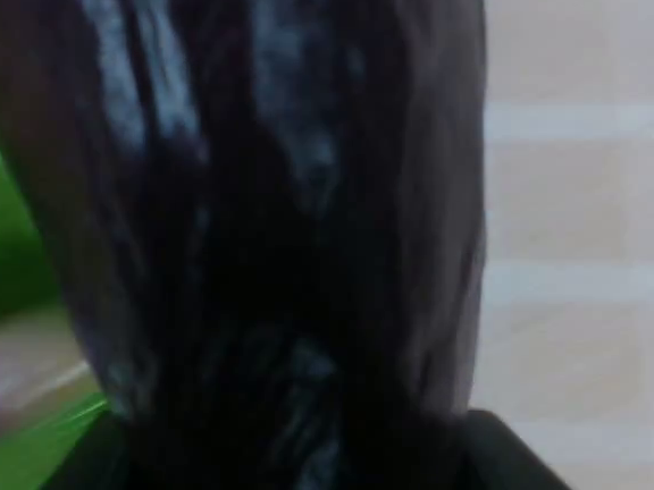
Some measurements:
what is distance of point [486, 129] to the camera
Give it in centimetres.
Estimated at 22.6 centimetres.
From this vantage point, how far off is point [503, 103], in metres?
0.226 metres from the camera.
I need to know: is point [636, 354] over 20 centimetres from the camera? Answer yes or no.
Yes
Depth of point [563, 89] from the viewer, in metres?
I'd estimate 0.227 metres.
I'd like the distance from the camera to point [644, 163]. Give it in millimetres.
The depth is 232 millimetres.
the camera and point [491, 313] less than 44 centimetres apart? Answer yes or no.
Yes
